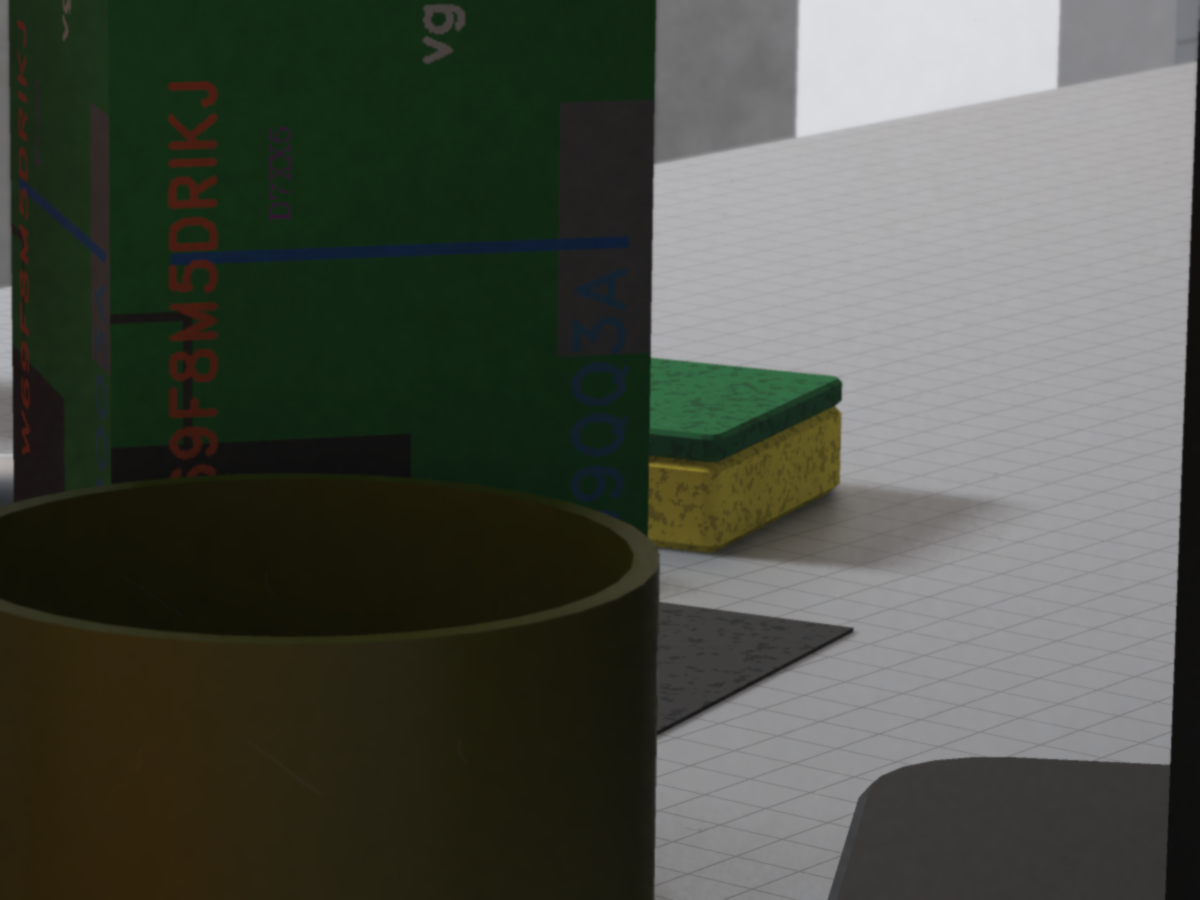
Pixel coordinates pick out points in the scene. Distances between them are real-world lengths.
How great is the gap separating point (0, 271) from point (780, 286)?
2948 millimetres

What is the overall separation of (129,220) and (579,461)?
67 mm

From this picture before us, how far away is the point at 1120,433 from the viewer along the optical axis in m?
1.222

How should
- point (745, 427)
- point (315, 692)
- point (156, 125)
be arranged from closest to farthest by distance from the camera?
point (315, 692) < point (156, 125) < point (745, 427)

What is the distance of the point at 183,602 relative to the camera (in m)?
0.634

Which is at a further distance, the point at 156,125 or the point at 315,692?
the point at 156,125

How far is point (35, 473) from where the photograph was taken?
0.689 m

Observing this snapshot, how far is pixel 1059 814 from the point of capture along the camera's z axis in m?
0.870

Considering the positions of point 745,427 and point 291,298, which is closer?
point 291,298

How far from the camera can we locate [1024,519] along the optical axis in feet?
3.711

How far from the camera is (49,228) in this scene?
2.200 feet

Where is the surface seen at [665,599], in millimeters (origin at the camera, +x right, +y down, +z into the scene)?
(13, 31, 1055)

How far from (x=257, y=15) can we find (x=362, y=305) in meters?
0.039

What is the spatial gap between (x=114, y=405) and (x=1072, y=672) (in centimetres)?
39.9

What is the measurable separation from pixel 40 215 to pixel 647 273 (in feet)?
0.273

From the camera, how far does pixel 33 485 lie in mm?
691

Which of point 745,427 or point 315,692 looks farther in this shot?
point 745,427

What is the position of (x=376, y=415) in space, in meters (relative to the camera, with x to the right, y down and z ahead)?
(-0.028, -0.004, 0.647)

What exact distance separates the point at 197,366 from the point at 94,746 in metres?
0.089

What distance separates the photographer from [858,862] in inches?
33.10

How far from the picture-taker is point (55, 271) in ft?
2.192

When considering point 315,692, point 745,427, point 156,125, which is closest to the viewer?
point 315,692

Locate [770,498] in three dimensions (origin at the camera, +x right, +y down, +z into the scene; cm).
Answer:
(3.7, 1.1, 111.7)
